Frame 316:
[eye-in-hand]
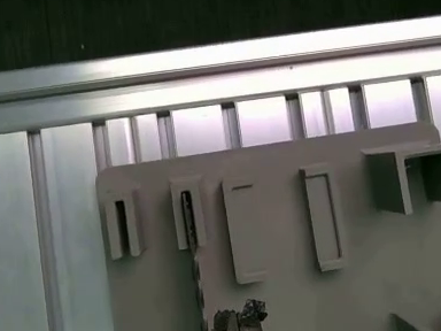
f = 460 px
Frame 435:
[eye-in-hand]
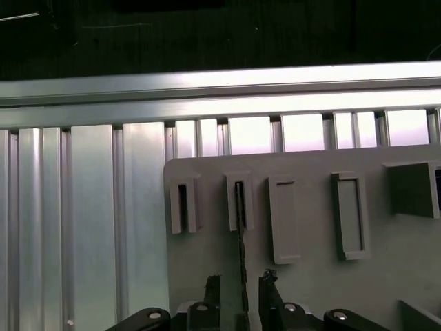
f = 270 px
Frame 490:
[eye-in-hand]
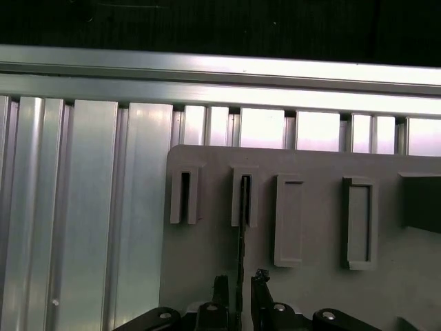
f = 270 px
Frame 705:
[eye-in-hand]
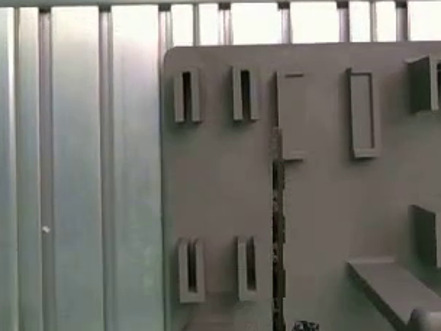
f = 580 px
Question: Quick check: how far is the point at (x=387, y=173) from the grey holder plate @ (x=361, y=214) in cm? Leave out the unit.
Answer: 3.1

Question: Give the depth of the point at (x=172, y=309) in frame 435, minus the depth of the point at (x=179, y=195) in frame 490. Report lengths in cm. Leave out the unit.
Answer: 2.9

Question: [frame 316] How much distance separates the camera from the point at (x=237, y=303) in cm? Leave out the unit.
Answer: 26.8

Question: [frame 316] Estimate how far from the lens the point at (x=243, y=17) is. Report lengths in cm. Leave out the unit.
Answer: 107.0

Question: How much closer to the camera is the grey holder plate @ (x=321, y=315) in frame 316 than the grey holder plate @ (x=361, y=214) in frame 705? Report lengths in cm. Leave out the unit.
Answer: 10.2

